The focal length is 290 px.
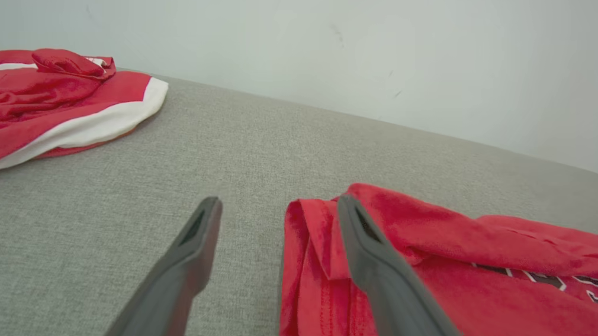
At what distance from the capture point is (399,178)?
285mm

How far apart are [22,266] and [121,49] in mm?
495

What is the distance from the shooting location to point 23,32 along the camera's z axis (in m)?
0.47

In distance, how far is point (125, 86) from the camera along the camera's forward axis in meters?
0.27

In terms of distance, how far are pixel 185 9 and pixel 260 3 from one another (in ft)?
0.43

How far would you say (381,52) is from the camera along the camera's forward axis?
55.7cm

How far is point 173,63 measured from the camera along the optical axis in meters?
0.53

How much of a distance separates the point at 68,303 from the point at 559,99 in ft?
2.88

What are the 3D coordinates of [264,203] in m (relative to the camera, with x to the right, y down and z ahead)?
(-0.025, 0.026, 0.210)

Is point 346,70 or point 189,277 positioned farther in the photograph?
point 346,70

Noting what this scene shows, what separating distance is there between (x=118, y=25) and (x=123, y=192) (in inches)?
17.69

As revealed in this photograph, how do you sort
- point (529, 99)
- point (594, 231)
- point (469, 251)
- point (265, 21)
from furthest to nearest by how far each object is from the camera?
point (529, 99)
point (265, 21)
point (594, 231)
point (469, 251)

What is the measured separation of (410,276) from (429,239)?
120mm

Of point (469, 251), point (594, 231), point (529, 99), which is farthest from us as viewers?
point (529, 99)

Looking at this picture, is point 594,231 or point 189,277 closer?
point 189,277

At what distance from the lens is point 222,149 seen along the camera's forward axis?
247mm

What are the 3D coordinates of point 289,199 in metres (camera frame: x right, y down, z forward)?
(-0.007, 0.024, 0.220)

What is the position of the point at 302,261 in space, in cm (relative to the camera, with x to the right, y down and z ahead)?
(0.2, 5.4, 17.1)

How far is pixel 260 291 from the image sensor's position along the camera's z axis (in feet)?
0.53

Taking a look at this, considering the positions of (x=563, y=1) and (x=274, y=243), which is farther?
(x=563, y=1)

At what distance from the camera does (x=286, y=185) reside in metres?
0.23

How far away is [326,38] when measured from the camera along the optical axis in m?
0.53

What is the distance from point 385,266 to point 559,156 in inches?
36.25
